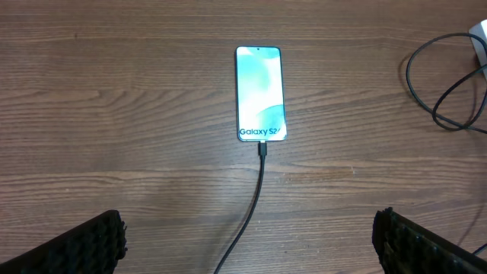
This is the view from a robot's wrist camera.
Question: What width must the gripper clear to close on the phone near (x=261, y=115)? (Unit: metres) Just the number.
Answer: 0.076

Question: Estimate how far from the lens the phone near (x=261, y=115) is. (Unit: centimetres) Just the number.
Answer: 38.8

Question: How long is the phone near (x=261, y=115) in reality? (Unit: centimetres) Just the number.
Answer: 15.8

